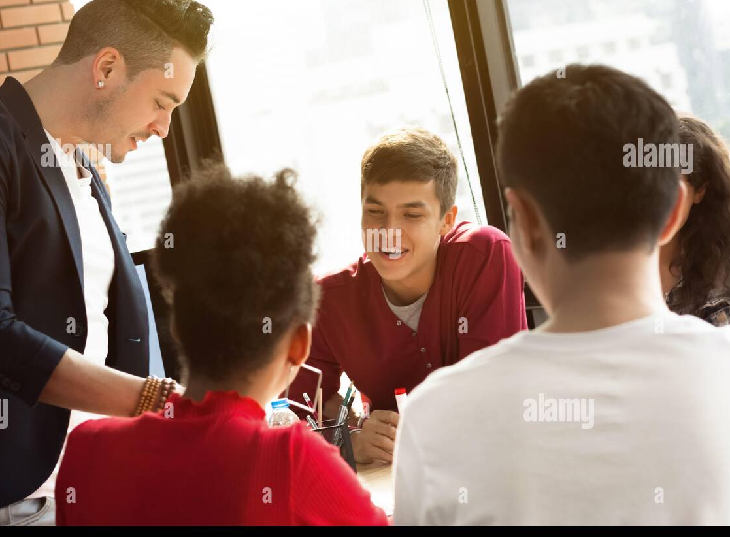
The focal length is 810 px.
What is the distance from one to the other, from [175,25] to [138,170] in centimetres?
208

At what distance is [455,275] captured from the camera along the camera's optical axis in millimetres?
2127

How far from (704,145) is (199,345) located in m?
1.32

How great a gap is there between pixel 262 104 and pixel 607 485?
300 cm

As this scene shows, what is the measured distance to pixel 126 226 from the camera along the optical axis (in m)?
3.79

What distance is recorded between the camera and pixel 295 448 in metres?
1.00

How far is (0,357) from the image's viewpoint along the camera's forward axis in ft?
4.64

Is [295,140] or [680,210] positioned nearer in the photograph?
[680,210]

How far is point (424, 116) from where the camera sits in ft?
10.1

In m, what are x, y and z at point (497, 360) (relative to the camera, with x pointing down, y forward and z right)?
(0.10, 0.89, 0.14)

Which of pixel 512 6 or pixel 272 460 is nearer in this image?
pixel 272 460

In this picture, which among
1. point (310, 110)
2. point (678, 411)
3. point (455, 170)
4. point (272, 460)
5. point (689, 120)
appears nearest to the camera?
point (678, 411)

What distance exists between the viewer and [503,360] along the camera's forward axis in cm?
88

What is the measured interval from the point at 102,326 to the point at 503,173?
1.07 m

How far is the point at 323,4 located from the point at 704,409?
9.41 ft

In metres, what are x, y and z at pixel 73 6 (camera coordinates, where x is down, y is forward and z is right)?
(-1.17, 3.64, -1.30)

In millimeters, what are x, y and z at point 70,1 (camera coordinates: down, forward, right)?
(-1193, 3637, -1317)

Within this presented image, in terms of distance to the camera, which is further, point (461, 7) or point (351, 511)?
point (461, 7)

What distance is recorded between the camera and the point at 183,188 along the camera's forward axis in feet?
3.81

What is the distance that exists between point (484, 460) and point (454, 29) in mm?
2267

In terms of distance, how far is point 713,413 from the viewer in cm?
83

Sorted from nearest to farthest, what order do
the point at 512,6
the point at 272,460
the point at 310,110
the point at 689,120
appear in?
1. the point at 272,460
2. the point at 689,120
3. the point at 512,6
4. the point at 310,110

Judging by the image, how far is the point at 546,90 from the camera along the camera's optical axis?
0.95 meters
